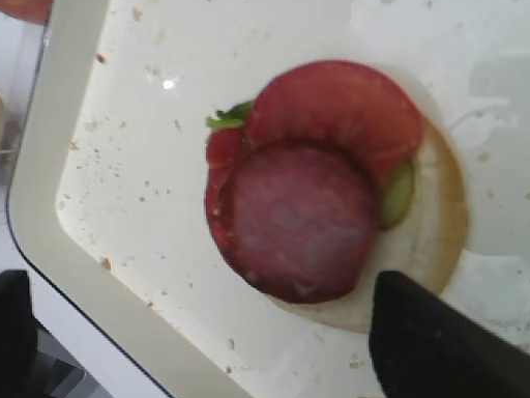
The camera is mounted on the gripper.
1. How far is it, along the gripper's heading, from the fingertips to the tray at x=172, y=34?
12.5 cm
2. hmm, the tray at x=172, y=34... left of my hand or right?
left
